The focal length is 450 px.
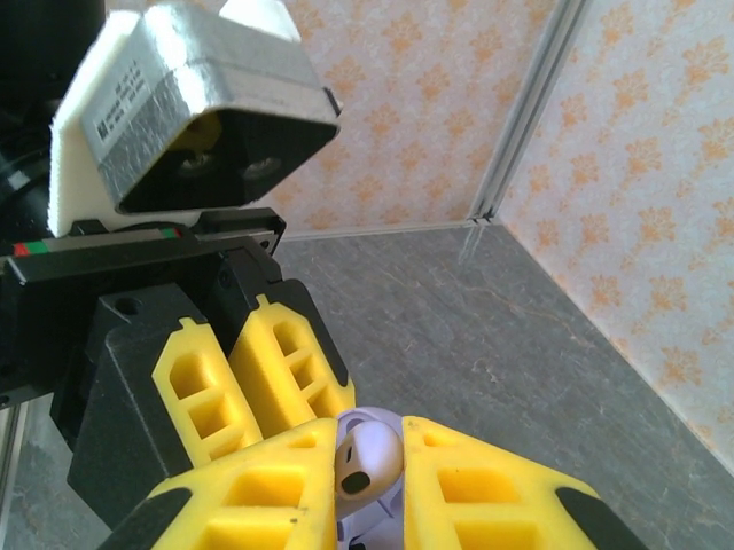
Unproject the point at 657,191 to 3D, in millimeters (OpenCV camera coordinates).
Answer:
(381, -106, 591)

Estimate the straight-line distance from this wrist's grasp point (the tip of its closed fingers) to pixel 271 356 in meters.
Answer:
0.049

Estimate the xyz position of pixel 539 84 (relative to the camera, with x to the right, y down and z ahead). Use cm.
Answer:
(27.4, -30.5, 72.6)

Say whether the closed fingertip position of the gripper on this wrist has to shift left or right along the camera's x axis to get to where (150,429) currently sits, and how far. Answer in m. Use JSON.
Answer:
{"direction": "left", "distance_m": 0.048}

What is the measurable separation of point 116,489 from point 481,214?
84.7 cm

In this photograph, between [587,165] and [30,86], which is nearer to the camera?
[30,86]

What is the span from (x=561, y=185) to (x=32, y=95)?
28.85 inches

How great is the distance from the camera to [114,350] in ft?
0.327

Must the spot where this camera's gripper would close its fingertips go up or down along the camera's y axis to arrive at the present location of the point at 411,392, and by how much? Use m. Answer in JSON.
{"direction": "down", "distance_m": 0.103}

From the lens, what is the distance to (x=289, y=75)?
0.098 meters

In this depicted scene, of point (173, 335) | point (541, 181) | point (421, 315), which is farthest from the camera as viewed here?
point (541, 181)

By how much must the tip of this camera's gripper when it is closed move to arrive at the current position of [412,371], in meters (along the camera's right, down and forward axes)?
(0.048, 0.085, 0.441)

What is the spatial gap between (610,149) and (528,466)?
0.696 meters

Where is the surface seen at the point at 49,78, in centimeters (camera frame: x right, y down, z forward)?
(-10.3, -6.2, 14.2)

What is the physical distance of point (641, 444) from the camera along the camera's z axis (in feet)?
1.708

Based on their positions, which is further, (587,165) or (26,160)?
(587,165)

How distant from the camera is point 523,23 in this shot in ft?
2.194

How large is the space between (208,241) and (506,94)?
0.725m

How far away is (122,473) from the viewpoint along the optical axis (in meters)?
0.105

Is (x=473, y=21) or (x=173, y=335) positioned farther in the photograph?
(x=473, y=21)

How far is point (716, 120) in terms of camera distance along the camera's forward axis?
52.2 cm

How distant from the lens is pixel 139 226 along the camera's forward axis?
13.2 cm

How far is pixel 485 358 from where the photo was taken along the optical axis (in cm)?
57.5

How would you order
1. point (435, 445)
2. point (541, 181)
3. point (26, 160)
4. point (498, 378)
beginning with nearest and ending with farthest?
point (435, 445) → point (26, 160) → point (498, 378) → point (541, 181)

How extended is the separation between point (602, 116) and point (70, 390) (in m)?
0.728

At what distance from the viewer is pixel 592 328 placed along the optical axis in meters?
0.661

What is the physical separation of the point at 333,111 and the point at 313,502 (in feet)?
0.274
